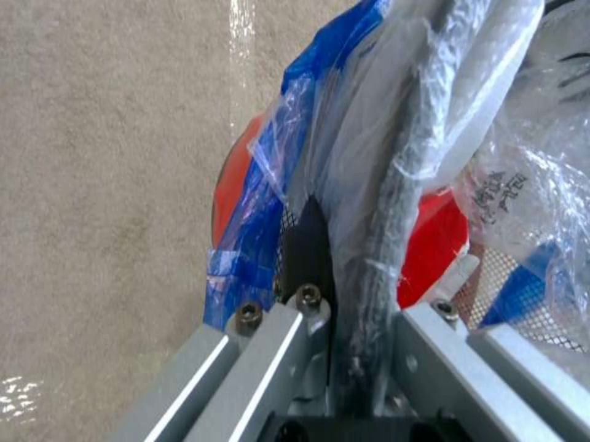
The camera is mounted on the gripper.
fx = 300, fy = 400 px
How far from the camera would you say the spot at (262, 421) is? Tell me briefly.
Around 6.7 centimetres.

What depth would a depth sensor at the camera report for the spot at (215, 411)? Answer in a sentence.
The camera is 6.1 centimetres from the spot at (215, 411).

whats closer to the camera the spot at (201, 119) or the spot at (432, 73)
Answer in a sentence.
That's the spot at (432, 73).

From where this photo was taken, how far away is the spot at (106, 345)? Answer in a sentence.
I'd estimate 36.4 centimetres.

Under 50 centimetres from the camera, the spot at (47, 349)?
Yes.

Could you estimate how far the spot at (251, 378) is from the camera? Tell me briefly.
Close to 6.8 centimetres.

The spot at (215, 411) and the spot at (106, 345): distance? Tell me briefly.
Close to 38.1 centimetres.

